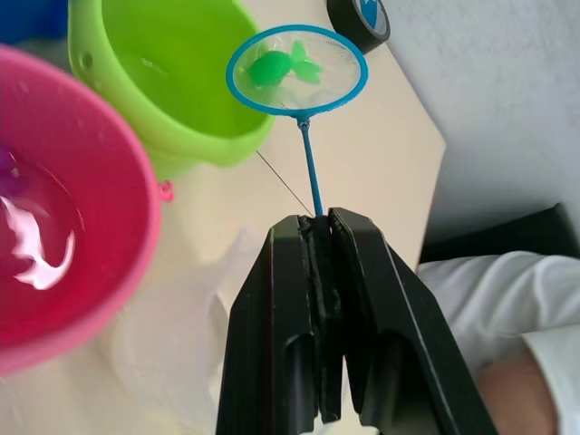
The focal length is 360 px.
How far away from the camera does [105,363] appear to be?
7.47 inches

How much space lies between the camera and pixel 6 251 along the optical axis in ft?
0.539

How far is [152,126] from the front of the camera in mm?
164

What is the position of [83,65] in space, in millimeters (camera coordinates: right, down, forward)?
(-93, -67, 157)

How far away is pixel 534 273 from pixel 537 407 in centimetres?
22.1

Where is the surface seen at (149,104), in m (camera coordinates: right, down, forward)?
(-0.064, -0.050, 0.160)

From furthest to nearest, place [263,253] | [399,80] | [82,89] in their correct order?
[399,80] → [82,89] → [263,253]

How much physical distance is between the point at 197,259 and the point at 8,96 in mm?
137

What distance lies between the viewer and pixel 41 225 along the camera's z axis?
176 mm

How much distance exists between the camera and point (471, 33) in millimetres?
556

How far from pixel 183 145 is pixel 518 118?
0.654 m

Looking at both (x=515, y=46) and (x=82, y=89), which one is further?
(x=515, y=46)

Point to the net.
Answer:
(298, 59)

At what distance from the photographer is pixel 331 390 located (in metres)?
0.067

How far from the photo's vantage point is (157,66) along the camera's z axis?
24.3 cm

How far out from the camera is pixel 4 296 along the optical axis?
160 millimetres

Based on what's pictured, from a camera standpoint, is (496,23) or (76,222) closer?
(76,222)

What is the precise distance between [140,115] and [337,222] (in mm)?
122
